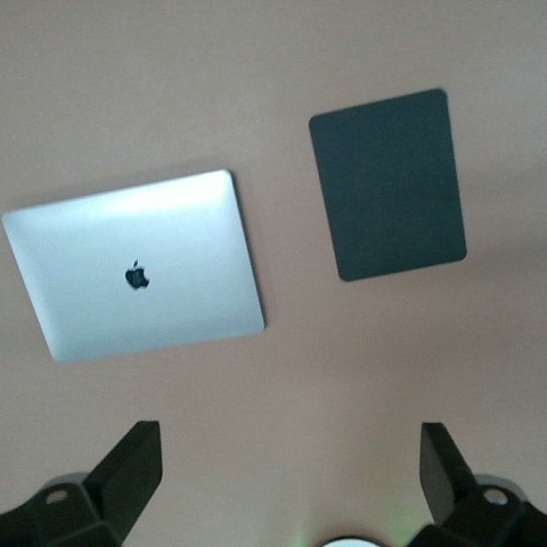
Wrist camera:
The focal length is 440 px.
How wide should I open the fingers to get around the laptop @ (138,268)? My estimate is 0.211 m.
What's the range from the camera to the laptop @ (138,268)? It's about 0.568 m away.
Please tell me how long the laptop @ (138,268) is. About 0.302 m.
